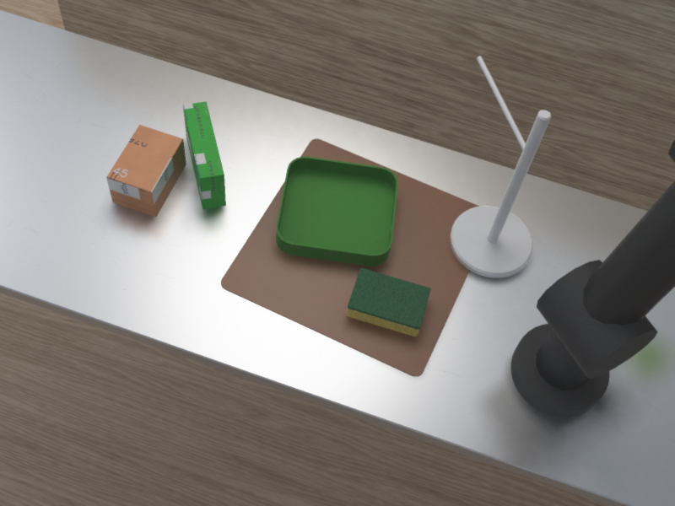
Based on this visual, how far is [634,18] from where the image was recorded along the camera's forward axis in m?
1.498

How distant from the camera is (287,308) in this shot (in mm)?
1329

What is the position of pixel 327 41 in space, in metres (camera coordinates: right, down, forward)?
(-0.020, -0.437, 1.783)

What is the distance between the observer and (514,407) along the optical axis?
1274 mm

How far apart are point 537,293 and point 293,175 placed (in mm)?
448

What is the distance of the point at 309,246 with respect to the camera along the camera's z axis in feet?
4.438

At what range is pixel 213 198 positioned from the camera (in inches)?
55.06

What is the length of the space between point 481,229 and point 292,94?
0.708m

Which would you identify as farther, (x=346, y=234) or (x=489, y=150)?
(x=489, y=150)

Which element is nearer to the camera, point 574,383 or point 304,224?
point 574,383

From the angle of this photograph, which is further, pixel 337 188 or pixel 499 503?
pixel 499 503

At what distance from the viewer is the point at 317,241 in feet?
4.574

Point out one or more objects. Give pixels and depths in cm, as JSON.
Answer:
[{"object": "tray", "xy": [337, 211], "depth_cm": 142.9}, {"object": "box", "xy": [204, 155], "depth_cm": 136.9}]

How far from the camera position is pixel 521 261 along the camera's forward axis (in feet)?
4.566

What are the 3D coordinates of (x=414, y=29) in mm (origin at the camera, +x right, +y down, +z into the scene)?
(150, -436, 1680)

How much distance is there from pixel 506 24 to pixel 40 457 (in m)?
1.290

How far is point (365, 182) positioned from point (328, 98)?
51.5cm

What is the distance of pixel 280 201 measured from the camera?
1434 millimetres
